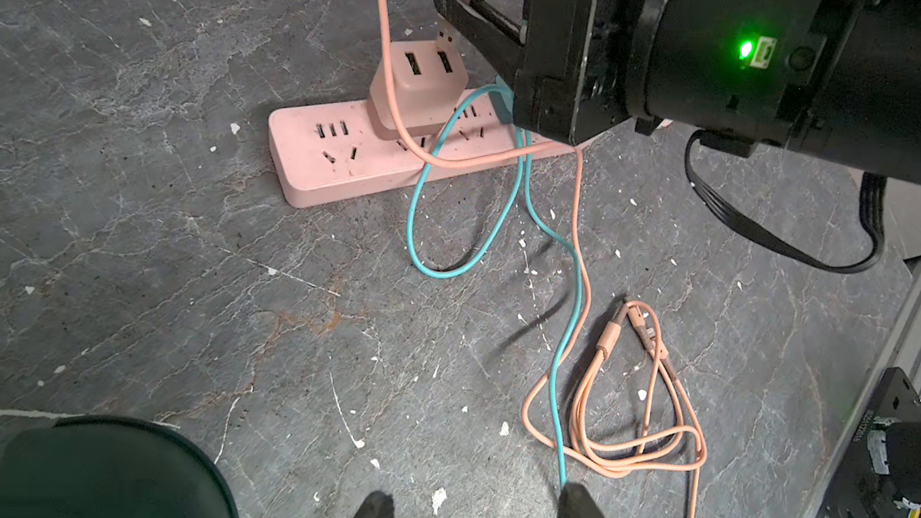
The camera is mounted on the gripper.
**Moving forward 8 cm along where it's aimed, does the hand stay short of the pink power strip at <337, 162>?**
yes

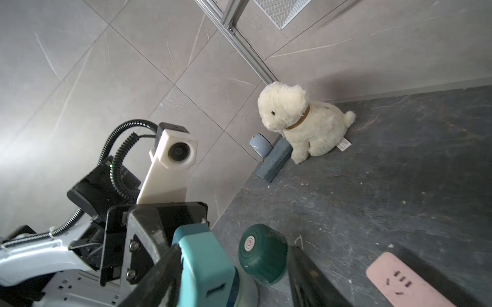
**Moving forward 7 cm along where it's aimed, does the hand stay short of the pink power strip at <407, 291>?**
no

